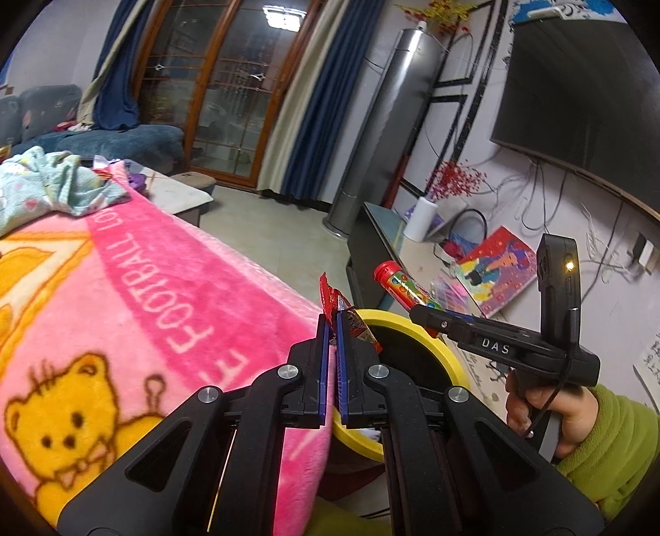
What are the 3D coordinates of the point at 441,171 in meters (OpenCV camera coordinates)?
(0.526, -0.431, 1.063)

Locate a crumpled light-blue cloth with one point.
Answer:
(45, 186)

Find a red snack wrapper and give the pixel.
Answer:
(332, 299)

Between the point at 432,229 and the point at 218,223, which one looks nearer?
the point at 432,229

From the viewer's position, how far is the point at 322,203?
226.2 centimetres

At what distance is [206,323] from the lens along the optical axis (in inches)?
9.53

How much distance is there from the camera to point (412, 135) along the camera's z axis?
1.732 meters

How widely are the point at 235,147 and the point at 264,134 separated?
33.8 centimetres

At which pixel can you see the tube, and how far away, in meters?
[402,285], 0.241 meters

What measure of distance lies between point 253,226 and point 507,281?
1.517 m

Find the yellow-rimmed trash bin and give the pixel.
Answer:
(444, 351)

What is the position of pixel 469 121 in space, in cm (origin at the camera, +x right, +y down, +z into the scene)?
(80.8, -81.3, 113.9)

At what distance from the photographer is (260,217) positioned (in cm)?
180.3

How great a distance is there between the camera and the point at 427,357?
0.416m

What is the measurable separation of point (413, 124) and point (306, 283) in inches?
55.82

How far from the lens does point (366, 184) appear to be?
1.799 metres

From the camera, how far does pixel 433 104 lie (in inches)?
61.25

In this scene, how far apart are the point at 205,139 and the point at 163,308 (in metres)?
2.457

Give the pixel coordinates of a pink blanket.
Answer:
(144,289)

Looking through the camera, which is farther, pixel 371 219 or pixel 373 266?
pixel 371 219

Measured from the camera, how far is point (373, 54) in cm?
156.9
